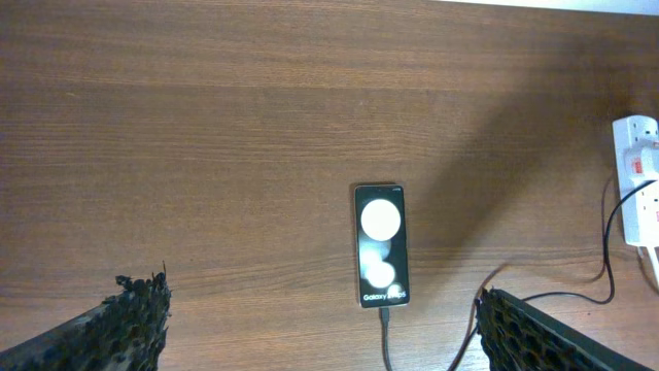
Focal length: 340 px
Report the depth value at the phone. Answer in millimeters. 456
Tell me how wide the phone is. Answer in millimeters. 70
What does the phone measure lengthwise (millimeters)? 164
